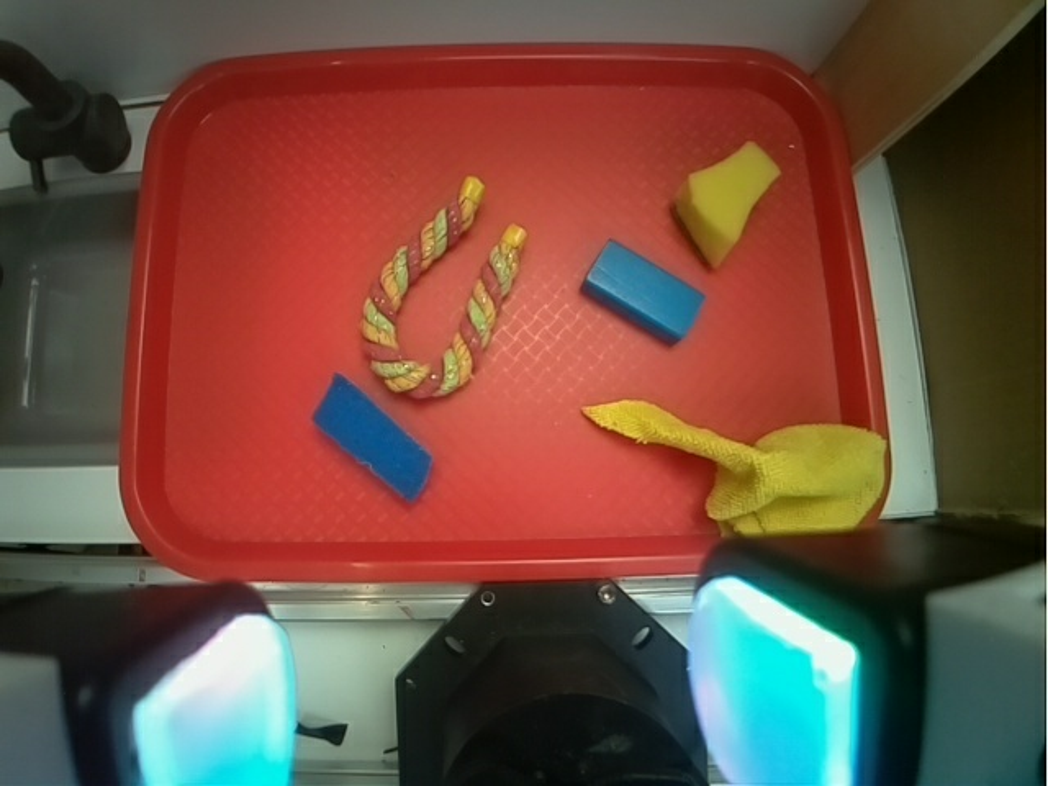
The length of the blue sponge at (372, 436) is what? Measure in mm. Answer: 66
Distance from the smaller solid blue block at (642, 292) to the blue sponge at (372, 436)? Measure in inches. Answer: 6.1
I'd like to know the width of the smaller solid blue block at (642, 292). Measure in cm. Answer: 3.2
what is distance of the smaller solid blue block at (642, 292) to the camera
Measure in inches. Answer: 11.0
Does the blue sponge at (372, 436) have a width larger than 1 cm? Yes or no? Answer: Yes.
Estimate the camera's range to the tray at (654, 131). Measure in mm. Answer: 301
